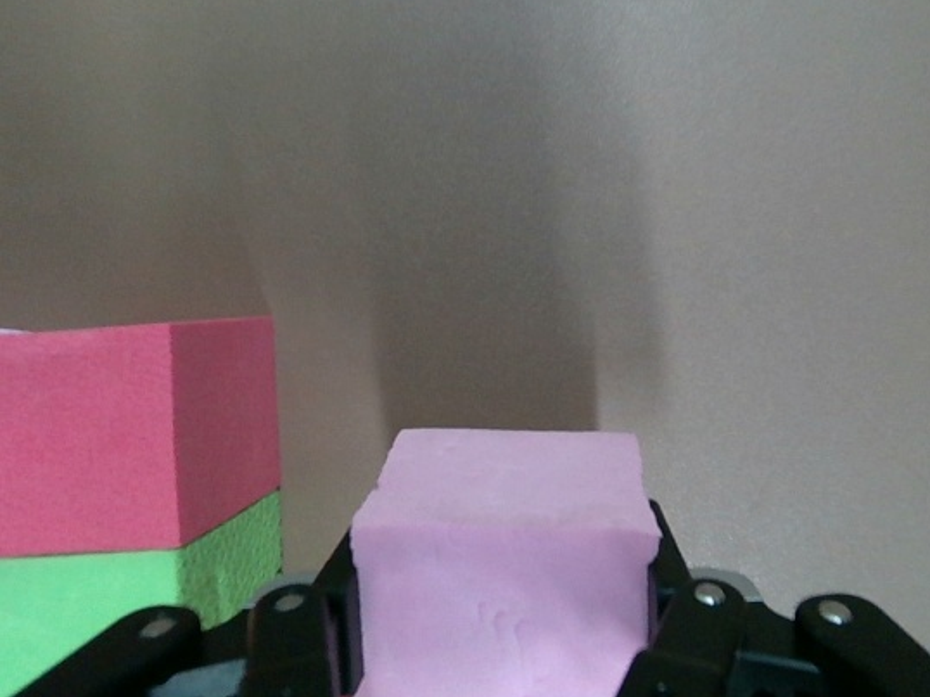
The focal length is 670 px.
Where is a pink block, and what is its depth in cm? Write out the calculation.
Pixel: (140, 429)
Endpoints: (130, 328), (142, 549)
Apparent size = sqrt((142 - 130)^2 + (549 - 328)^2) = 221 px
True size ≈ 5.7 cm
Distance from the camera = focal length * true size / apparent size = 670 * 5.7 / 221 = 17.3 cm
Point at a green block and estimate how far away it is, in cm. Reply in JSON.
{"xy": [59, 599], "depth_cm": 17.0}
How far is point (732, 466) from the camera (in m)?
0.223
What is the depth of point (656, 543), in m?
0.128
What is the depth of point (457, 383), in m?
0.229
